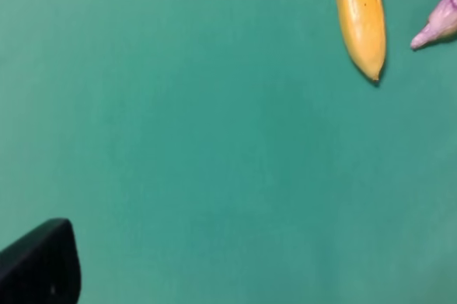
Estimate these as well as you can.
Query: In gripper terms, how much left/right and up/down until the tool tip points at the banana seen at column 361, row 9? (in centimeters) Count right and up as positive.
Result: [+7.9, +2.2]
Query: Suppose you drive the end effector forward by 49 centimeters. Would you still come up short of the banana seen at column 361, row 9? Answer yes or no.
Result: No.
